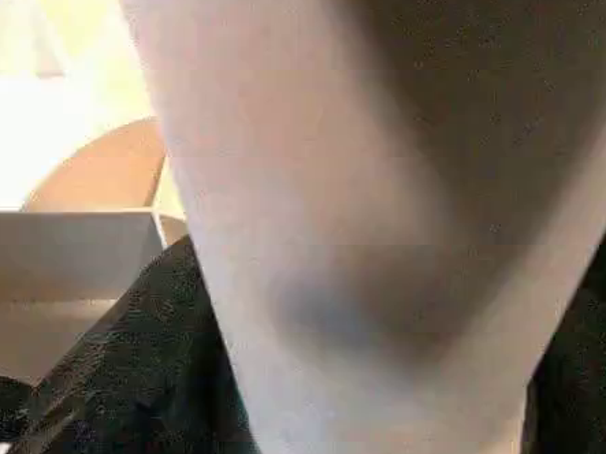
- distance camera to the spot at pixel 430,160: 1.7 in
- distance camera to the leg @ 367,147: 1.7 in
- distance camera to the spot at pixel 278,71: 1.7 in
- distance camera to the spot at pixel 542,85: 1.6 in
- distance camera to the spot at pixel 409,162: 1.7 in
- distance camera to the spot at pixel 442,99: 1.6 in
